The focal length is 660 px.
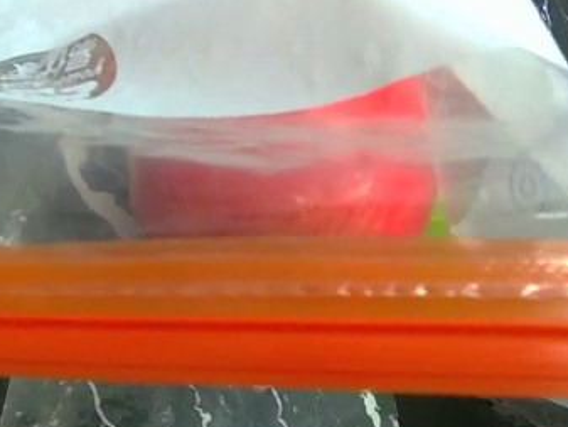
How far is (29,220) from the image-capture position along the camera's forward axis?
0.154m

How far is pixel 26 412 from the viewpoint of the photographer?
0.498ft

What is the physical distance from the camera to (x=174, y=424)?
177mm

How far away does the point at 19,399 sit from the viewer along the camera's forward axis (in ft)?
0.499
